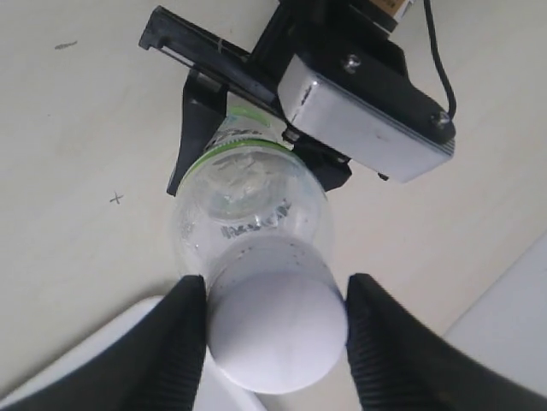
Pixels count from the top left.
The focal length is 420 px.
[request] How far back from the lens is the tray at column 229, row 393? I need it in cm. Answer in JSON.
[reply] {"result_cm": 39.5}
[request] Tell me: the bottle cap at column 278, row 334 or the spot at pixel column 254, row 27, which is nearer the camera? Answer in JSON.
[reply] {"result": "bottle cap at column 278, row 334"}
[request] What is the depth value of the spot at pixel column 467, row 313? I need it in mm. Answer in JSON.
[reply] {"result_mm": 526}
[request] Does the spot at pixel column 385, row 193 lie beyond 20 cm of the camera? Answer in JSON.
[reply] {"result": true}
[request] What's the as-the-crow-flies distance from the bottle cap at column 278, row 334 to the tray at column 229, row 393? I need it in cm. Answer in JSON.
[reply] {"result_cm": 33.2}
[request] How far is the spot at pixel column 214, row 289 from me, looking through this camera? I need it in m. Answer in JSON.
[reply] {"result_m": 0.105}
